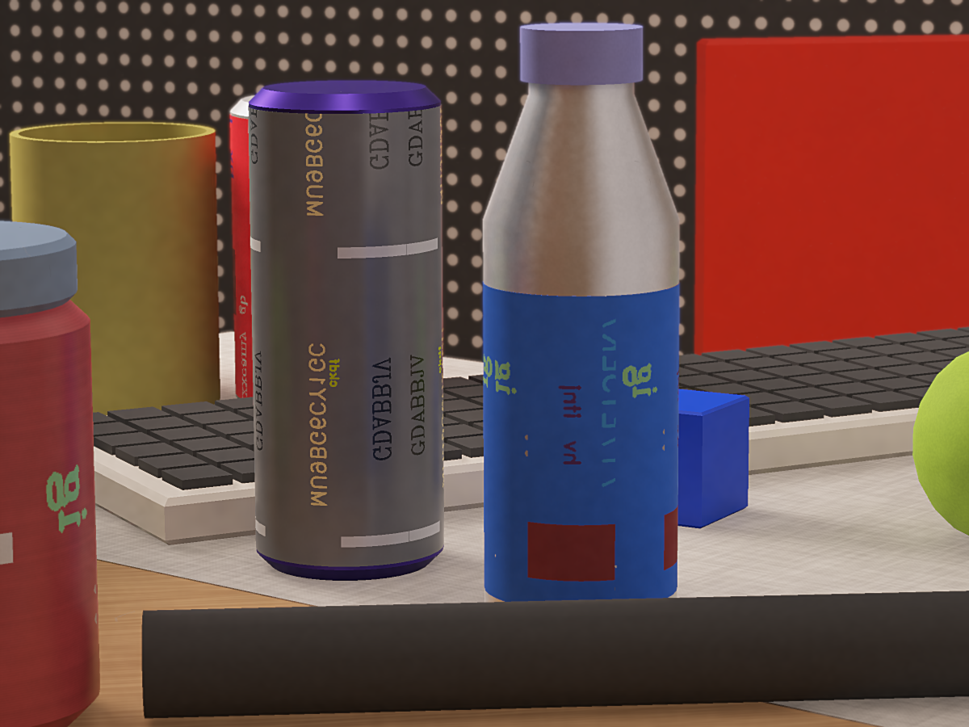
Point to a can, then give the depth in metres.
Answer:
(347, 327), 0.815 metres

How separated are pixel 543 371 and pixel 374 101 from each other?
114 millimetres

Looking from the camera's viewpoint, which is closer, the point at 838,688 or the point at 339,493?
the point at 838,688

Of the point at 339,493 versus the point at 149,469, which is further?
the point at 149,469

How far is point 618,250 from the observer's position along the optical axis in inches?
28.55

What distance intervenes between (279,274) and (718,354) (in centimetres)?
30.4

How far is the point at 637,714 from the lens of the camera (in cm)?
70.6

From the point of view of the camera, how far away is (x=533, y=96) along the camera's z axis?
73.6 cm

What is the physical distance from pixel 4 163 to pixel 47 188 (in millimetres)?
4098

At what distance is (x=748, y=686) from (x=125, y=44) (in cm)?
433.9

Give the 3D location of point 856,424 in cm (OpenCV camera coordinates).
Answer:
(12.1, 2.0, 98.0)

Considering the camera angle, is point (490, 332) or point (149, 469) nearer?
point (490, 332)

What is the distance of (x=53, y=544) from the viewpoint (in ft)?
2.22

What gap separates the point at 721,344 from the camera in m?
3.04

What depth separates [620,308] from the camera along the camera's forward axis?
72.8 centimetres

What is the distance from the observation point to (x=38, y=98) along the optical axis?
16.529 ft

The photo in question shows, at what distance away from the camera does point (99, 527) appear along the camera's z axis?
2.939ft

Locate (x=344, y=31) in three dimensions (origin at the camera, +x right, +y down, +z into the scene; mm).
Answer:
(-222, -526, 4773)

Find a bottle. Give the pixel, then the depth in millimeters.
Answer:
[580, 334], 727 millimeters
